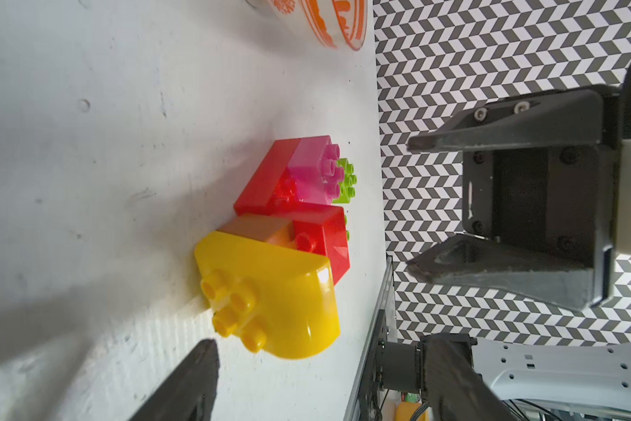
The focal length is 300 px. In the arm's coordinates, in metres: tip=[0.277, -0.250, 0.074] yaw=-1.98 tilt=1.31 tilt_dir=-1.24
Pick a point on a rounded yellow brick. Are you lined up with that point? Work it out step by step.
Rounded yellow brick: pixel (269, 296)
Spot straight below the gripper: (163, 330)
Gap right in the picture ≈ 0.004 m
Gap up in the picture ≈ 0.013 m
Picture right, in the arm's axes = (cos(yaw), sin(yaw)) = (cos(-1.98), sin(-1.98)) = (-0.398, -0.917)
Picture up, in the arm's axes = (-sin(yaw), cos(yaw)) = (0.917, -0.398)
Move = gap right × picture right + gap up × picture up = 0.004 × (-0.398, -0.917) + 0.013 × (0.917, -0.398) = (0.010, -0.009) m
New position = tip + move = (0.277, -0.250) + (0.010, -0.009) = (0.287, -0.259) m
Distance to move = √(0.010² + (-0.009)²) = 0.013 m
Lined up (within 0.02 m)? 0.013 < 0.02, so yes
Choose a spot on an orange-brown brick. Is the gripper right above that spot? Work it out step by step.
Orange-brown brick: pixel (259, 230)
Spot straight below the gripper: (163, 330)
Gap right in the picture ≈ 0.023 m
Gap up in the picture ≈ 0.036 m
Picture right, in the arm's axes = (cos(yaw), sin(yaw)) = (cos(-1.98), sin(-1.98)) = (-0.398, -0.917)
Picture up, in the arm's axes = (-sin(yaw), cos(yaw)) = (0.917, -0.398)
Move = gap right × picture right + gap up × picture up = 0.023 × (-0.398, -0.917) + 0.036 × (0.917, -0.398) = (0.024, -0.035) m
New position = tip + move = (0.277, -0.250) + (0.024, -0.035) = (0.301, -0.285) m
Distance to move = √(0.024² + (-0.035)²) = 0.042 m
Lined up (within 0.02 m)? 0.042 ≥ 0.02, so no
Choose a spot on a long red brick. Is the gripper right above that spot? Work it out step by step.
Long red brick: pixel (265, 177)
Spot straight below the gripper: (163, 330)
Gap right in the picture ≈ 0.052 m
Gap up in the picture ≈ 0.066 m
Picture right, in the arm's axes = (cos(yaw), sin(yaw)) = (cos(-1.98), sin(-1.98)) = (-0.398, -0.917)
Picture up, in the arm's axes = (-sin(yaw), cos(yaw)) = (0.917, -0.398)
Move = gap right × picture right + gap up × picture up = 0.052 × (-0.398, -0.917) + 0.066 × (0.917, -0.398) = (0.040, -0.074) m
New position = tip + move = (0.277, -0.250) + (0.040, -0.074) = (0.317, -0.324) m
Distance to move = √(0.040² + (-0.074)²) = 0.084 m
Lined up (within 0.02 m)? 0.084 ≥ 0.02, so no
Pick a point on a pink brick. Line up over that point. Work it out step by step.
Pink brick: pixel (315, 169)
Spot straight below the gripper: (163, 330)
Gap right in the picture ≈ 0.060 m
Gap up in the picture ≈ 0.071 m
Picture right, in the arm's axes = (cos(yaw), sin(yaw)) = (cos(-1.98), sin(-1.98)) = (-0.398, -0.917)
Picture up, in the arm's axes = (-sin(yaw), cos(yaw)) = (0.917, -0.398)
Move = gap right × picture right + gap up × picture up = 0.060 × (-0.398, -0.917) + 0.071 × (0.917, -0.398) = (0.041, -0.083) m
New position = tip + move = (0.277, -0.250) + (0.041, -0.083) = (0.318, -0.333) m
Distance to move = √(0.041² + (-0.083)²) = 0.093 m
Lined up before the move (within 0.02 m)? 0.093 ≥ 0.02, so no
